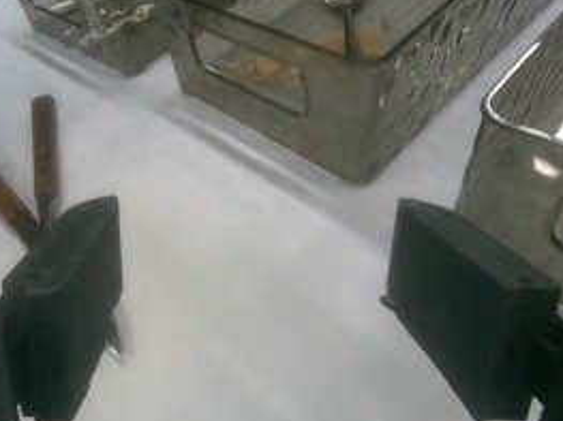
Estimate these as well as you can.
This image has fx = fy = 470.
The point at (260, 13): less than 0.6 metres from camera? Yes
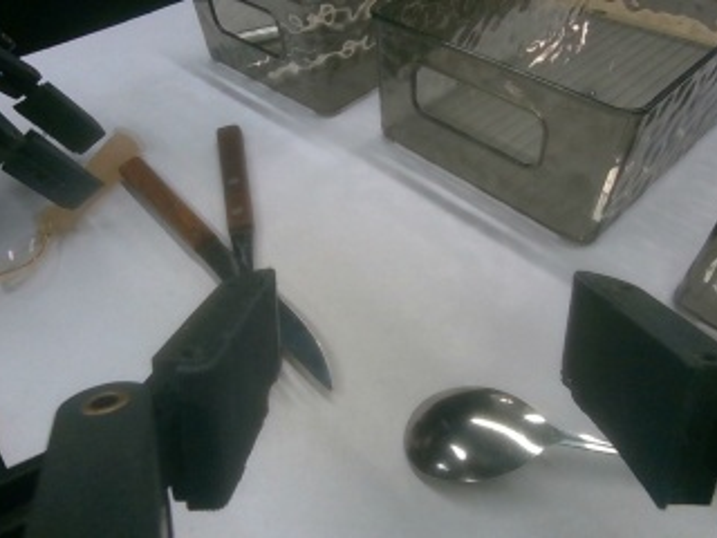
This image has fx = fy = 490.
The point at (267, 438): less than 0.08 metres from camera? No
